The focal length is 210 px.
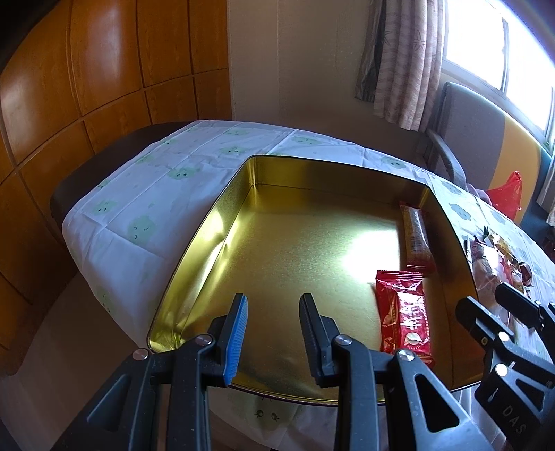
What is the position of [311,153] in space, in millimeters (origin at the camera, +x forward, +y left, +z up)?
(405, -79, 181)

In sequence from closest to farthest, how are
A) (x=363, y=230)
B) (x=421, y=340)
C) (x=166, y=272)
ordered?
(x=421, y=340) < (x=166, y=272) < (x=363, y=230)

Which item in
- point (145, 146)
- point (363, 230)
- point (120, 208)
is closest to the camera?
point (363, 230)

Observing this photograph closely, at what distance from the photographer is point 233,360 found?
0.070 metres

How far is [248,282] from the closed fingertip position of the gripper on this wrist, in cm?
8.8

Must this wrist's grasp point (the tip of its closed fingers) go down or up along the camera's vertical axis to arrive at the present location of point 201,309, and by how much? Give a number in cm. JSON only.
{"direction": "down", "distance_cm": 3.0}

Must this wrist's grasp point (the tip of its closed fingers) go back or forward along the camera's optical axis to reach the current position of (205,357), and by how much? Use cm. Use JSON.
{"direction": "back", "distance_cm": 6.2}

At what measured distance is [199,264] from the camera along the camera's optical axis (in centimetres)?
20.3

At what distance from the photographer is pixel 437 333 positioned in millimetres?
161

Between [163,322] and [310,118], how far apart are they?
1511 mm

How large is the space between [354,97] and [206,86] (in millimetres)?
1003

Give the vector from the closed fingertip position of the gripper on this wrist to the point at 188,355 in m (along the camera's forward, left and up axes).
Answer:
(-0.067, 0.030, -0.005)

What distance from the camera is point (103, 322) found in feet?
0.609

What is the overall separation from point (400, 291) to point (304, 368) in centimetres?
12.0

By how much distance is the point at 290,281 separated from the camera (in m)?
0.215

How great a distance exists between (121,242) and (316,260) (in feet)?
0.877

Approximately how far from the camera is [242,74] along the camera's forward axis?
124.7cm

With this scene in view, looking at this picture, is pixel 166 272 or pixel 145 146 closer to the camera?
pixel 166 272

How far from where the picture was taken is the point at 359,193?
0.982 ft

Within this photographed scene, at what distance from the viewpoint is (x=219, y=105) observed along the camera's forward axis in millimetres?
1372

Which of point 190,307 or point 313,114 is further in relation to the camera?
point 313,114

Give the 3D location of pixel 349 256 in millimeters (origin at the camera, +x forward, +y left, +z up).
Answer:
(234, -88, -17)

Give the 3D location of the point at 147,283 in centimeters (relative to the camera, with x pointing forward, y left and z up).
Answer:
(21.1, 14.3, -4.8)

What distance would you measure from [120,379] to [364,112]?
148.6 centimetres

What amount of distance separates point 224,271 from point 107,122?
1.085 metres

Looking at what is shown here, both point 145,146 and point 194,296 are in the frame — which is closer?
point 194,296

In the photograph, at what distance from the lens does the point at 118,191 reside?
1.131ft
